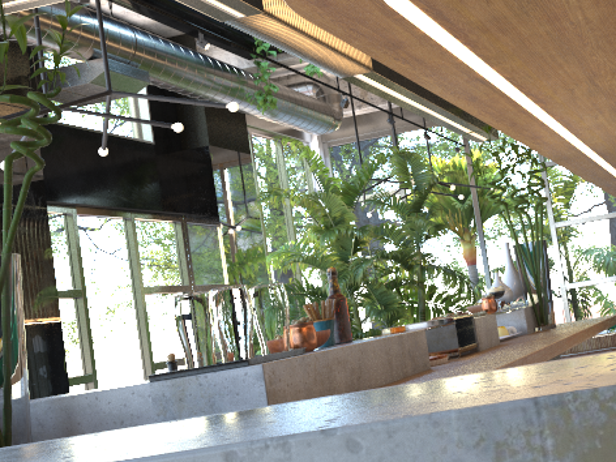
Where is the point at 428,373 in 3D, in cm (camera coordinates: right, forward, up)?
(42, 404, -50)

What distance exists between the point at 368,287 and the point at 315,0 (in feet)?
29.6

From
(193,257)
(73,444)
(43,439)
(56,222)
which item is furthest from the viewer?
(193,257)

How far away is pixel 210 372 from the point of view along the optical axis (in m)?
3.02

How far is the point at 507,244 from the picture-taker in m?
6.81

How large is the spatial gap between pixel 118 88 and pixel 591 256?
24.9 ft

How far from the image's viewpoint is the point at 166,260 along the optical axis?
11679 mm

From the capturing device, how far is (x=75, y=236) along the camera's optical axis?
399 inches

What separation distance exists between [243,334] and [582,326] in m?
3.45

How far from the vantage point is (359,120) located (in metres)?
15.8

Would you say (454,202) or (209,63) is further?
(454,202)

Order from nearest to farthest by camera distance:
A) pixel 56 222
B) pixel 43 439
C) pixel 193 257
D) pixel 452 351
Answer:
pixel 43 439
pixel 452 351
pixel 56 222
pixel 193 257

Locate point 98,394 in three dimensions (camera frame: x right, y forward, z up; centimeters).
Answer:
(-52, 312, -41)

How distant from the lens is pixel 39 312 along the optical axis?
8808mm

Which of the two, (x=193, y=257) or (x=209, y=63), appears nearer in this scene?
(x=209, y=63)

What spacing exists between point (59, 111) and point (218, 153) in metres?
9.14

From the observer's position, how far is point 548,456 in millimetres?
616

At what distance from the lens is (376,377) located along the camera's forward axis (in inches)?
149

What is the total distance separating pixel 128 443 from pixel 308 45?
3619 mm

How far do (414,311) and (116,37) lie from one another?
189 inches

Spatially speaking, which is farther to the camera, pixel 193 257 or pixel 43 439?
pixel 193 257

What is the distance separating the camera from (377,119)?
51.5 ft

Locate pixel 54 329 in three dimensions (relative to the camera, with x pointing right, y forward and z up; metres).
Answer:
(-1.80, 8.94, -0.71)
